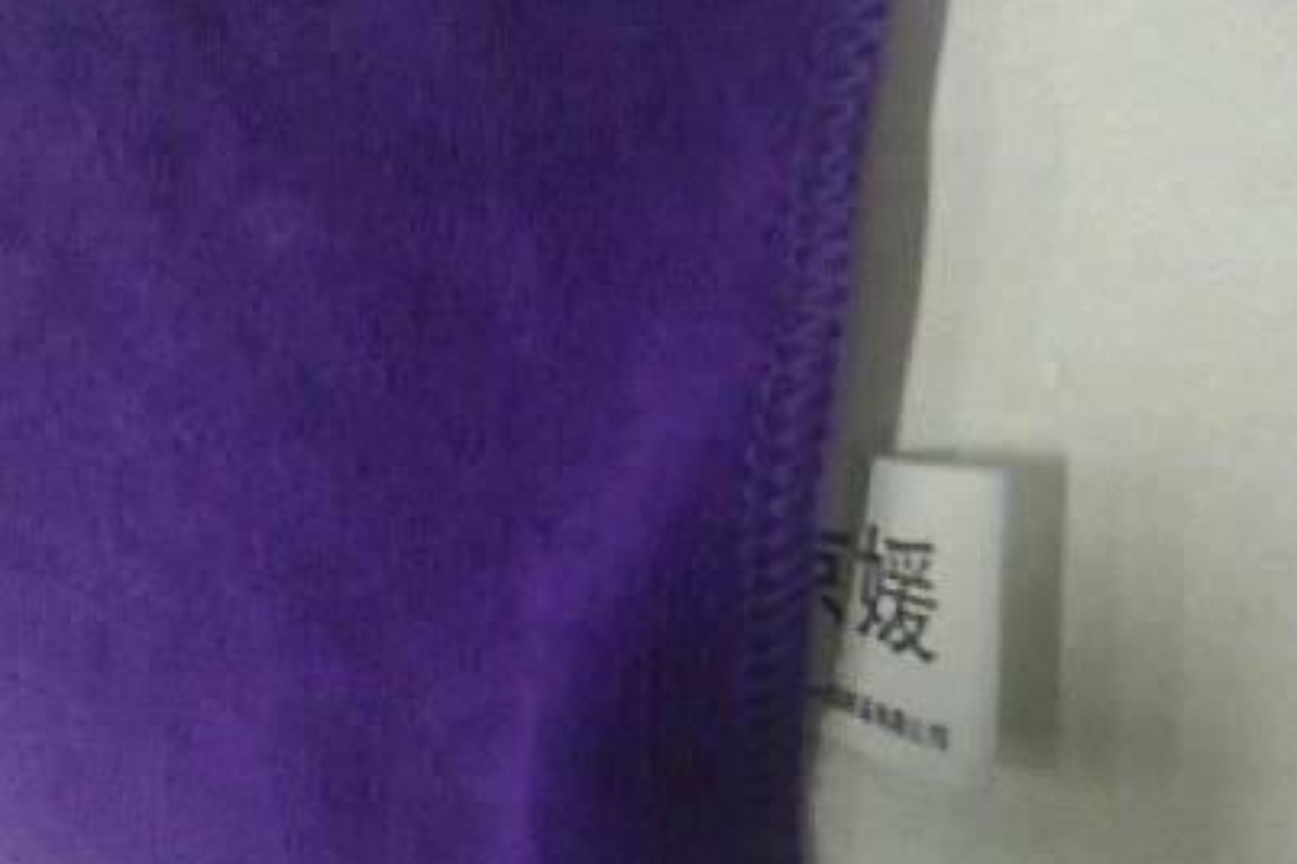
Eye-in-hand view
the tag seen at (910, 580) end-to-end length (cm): 2.4
